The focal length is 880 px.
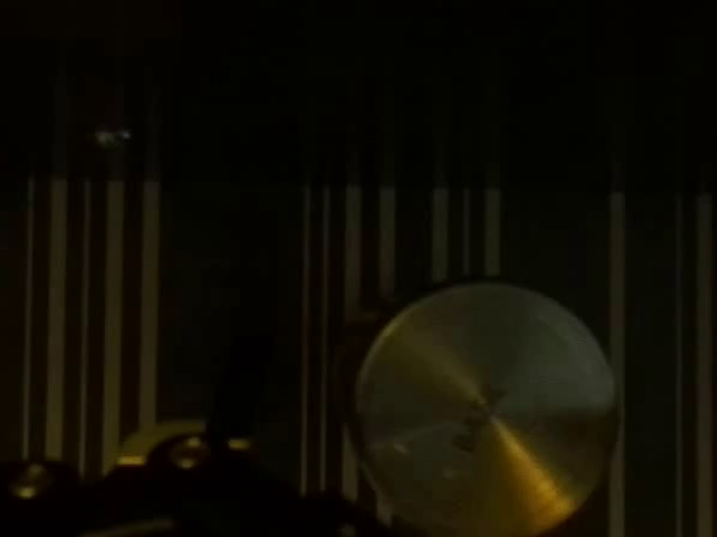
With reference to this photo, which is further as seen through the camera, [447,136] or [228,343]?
[228,343]

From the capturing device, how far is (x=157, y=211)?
23.1cm

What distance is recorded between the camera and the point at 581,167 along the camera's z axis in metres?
0.205

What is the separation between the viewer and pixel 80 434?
226 millimetres

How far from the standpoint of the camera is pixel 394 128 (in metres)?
0.165

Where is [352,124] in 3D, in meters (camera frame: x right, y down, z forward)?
(-0.001, -0.026, 0.163)

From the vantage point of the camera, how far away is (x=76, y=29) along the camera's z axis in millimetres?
109

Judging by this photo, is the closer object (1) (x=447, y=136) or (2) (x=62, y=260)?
(1) (x=447, y=136)

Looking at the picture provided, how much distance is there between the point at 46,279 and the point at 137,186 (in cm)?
3.4

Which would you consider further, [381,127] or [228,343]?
[228,343]

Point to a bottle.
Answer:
[487, 411]

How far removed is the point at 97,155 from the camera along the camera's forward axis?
195 millimetres

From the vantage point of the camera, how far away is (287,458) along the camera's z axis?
0.232m

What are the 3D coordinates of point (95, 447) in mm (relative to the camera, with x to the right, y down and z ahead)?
(-68, 46, 227)

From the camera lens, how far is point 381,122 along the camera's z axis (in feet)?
0.527

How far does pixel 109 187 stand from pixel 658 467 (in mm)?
166

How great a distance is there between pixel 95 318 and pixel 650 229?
15.2 centimetres
